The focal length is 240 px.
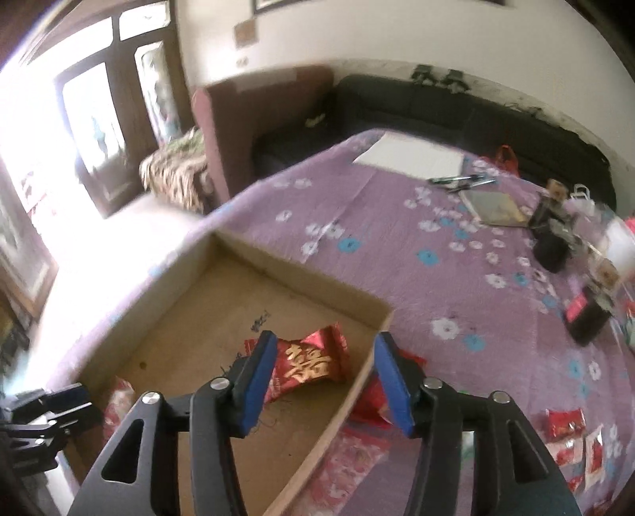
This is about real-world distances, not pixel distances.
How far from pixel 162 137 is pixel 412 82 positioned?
2.72m

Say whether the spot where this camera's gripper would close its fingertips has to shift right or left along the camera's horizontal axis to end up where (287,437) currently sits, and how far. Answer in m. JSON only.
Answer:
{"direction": "left", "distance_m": 0.026}

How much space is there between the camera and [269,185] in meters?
0.35

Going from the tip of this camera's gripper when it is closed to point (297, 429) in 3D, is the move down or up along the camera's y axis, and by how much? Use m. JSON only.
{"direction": "down", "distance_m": 0.073}

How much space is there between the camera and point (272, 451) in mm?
135

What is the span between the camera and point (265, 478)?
121 millimetres

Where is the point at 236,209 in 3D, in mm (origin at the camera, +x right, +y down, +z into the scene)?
(-119, -87, 311)

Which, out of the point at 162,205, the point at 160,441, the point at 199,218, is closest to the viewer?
the point at 160,441

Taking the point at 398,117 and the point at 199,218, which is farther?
the point at 199,218

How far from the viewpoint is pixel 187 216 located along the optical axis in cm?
163.3

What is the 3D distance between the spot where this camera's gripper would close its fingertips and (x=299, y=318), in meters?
0.08

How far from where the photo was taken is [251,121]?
41.66 inches

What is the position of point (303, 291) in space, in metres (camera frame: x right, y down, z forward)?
(-0.018, 0.016, 0.217)

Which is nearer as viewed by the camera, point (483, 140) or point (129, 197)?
point (483, 140)

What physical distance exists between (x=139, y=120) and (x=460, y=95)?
118.34 inches

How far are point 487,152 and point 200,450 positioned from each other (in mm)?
1391

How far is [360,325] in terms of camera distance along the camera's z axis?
19.8 cm

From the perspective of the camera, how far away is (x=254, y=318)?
207mm

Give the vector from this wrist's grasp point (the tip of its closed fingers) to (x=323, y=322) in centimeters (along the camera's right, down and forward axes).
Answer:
(-0.1, 0.5, 7.2)

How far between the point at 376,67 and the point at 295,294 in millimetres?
1664

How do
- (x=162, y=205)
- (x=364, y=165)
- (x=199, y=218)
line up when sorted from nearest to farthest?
1. (x=364, y=165)
2. (x=199, y=218)
3. (x=162, y=205)

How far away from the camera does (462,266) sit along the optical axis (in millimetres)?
237

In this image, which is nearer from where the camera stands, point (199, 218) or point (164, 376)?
point (164, 376)

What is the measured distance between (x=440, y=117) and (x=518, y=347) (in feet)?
4.21

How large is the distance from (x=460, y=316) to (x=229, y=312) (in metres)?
0.21

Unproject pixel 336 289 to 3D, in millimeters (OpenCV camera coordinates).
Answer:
(10, 13, 190)

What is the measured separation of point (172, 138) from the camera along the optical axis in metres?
2.22
